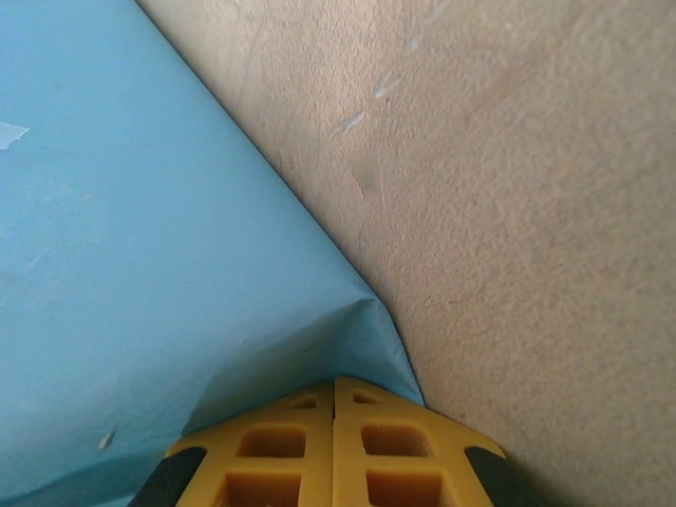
How far is the light-blue paper at (176, 295) from where the fingertips are, in centimetres?
I'd put it at 5 centimeters.
